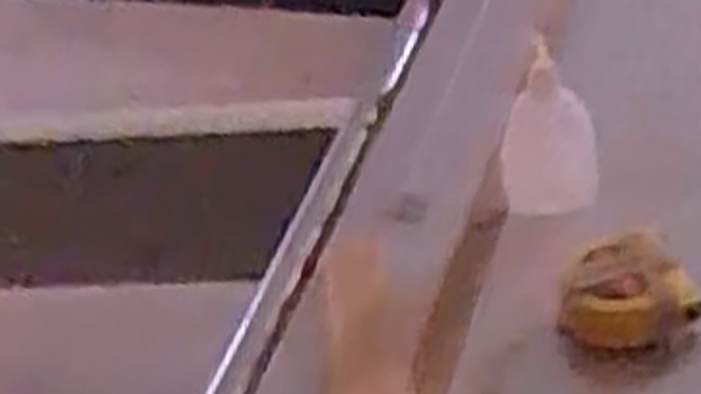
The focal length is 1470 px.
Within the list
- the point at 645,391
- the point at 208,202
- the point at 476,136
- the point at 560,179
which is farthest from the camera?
the point at 208,202

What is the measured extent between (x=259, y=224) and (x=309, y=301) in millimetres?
1089

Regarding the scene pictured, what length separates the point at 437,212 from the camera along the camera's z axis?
725mm

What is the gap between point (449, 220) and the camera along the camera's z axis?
28.17 inches

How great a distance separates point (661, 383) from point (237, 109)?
1.134 meters

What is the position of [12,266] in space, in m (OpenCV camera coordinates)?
(-0.419, 0.088, 1.884)

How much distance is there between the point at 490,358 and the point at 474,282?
3.6 centimetres

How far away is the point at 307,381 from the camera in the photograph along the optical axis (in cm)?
62.2

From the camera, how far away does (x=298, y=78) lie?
1.629 metres

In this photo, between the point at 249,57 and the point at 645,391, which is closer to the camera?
the point at 645,391

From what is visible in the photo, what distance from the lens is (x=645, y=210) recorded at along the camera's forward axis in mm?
693

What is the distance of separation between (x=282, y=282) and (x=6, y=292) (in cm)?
125.1

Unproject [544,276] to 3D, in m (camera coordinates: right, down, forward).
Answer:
(0.088, 0.036, 0.665)

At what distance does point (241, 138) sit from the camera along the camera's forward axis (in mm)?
1698

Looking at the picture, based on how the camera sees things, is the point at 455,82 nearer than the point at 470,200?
No

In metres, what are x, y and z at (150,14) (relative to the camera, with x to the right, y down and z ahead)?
(-0.216, -0.198, 1.642)

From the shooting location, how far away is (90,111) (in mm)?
1766

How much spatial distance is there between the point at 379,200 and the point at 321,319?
0.120 meters

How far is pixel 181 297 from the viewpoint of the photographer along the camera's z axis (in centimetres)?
182.2

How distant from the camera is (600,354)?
623mm

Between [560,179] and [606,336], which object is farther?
[560,179]

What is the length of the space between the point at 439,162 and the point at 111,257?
113.2cm

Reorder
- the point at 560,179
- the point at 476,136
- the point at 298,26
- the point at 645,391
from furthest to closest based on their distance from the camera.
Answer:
the point at 298,26 → the point at 476,136 → the point at 560,179 → the point at 645,391
